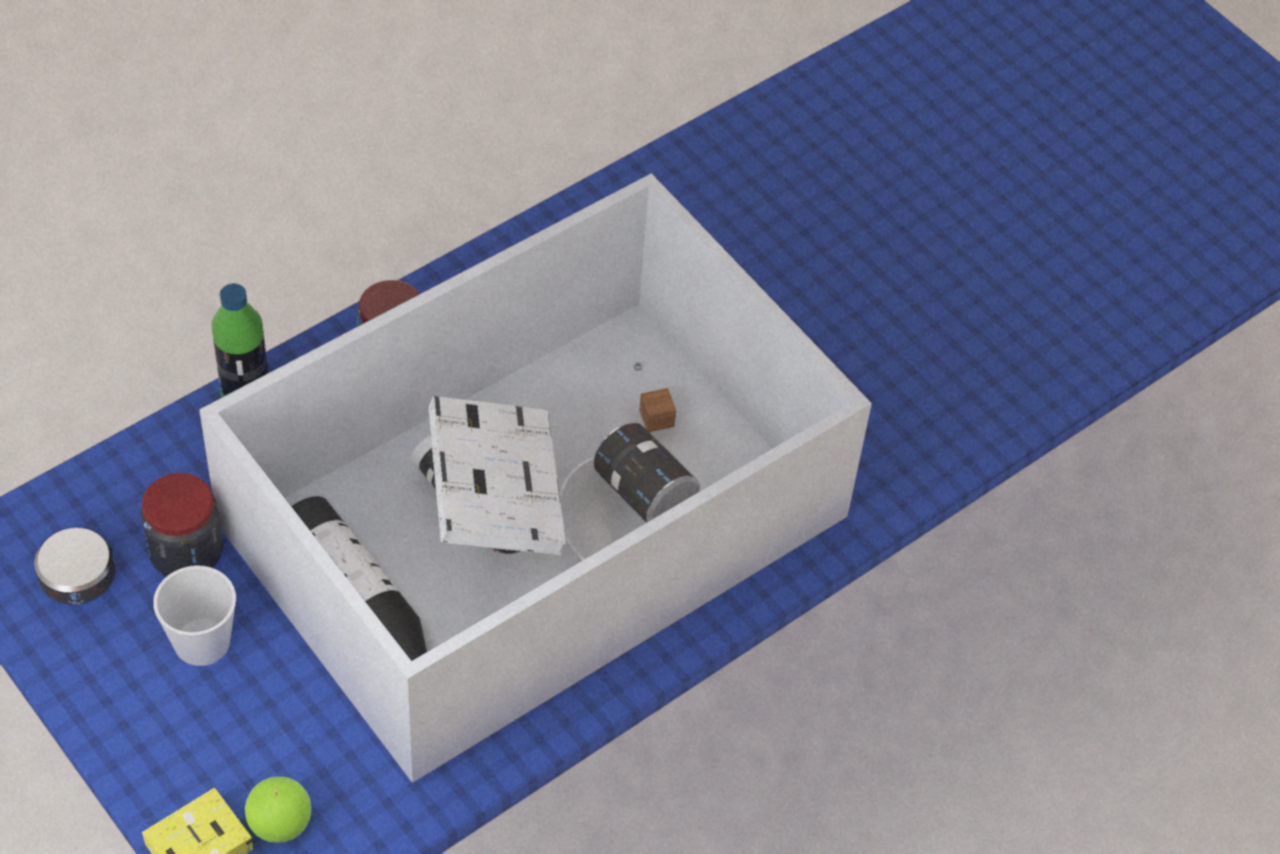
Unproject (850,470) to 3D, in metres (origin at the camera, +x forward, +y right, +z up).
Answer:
(2.777, 0.236, -0.049)

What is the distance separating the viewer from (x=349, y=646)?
8.476ft

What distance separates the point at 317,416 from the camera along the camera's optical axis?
9.052 feet

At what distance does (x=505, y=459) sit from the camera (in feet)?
8.74

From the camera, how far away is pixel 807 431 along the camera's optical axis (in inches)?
104.70

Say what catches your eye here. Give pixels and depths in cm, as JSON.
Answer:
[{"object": "cube", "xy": [657, 410], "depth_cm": 289.3}, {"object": "cup", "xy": [196, 613], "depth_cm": 272.6}]

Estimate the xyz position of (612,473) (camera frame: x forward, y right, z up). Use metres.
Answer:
(2.763, -0.031, -0.052)

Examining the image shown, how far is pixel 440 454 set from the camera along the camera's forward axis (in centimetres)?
264.0

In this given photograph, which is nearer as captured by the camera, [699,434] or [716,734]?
[699,434]

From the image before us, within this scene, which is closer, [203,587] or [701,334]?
[203,587]

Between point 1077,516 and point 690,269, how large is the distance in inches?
39.58

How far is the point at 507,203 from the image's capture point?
3.92 metres

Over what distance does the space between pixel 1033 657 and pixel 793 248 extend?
758 mm

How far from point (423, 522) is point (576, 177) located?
125.2 cm

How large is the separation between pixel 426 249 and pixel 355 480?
1.06 meters

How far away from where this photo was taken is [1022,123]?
10.640 feet

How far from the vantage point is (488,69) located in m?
4.09

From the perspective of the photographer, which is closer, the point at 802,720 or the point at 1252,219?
the point at 1252,219
